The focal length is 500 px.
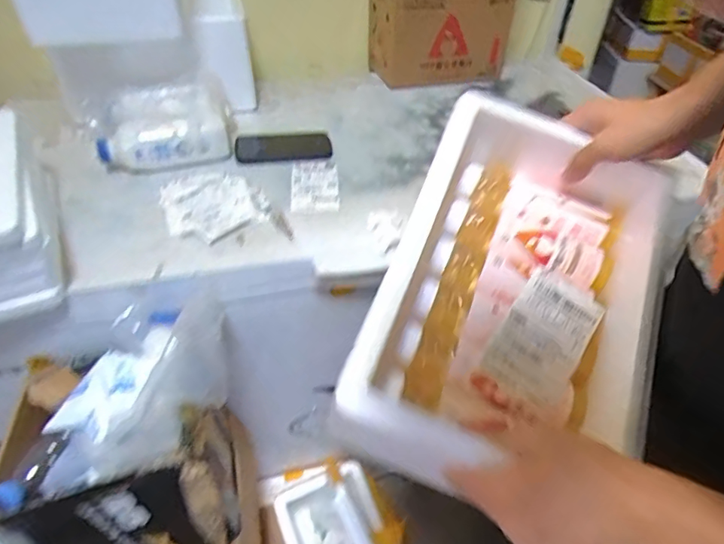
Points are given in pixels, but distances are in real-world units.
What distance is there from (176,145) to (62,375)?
0.38m

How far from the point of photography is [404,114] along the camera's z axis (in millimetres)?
1003

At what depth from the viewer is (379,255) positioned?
692mm

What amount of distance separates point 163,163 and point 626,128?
662 millimetres

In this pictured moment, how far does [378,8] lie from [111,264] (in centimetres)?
77.3

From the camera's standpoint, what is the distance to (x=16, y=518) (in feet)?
1.75

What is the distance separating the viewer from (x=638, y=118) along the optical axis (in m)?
0.45

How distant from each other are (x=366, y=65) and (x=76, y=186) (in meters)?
0.71

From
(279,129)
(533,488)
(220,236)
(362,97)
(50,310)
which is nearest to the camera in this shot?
(533,488)

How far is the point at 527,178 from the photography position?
535 mm

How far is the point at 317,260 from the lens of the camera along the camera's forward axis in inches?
27.50

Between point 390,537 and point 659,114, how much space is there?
73.5 centimetres

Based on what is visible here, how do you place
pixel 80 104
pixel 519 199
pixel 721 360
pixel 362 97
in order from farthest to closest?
1. pixel 362 97
2. pixel 80 104
3. pixel 519 199
4. pixel 721 360

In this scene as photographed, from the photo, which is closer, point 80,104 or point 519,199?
point 519,199

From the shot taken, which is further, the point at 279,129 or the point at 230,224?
the point at 279,129

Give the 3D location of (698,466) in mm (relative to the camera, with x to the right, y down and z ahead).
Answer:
(236, 136, 352)

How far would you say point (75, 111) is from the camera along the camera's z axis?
2.645ft

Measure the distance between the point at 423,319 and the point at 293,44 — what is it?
2.754 feet

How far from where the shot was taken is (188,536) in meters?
0.74

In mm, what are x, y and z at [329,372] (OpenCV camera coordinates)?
(-59, 181, 901)

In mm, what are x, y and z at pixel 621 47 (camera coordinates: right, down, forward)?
(978, -845, 1893)

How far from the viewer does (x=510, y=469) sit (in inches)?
13.56
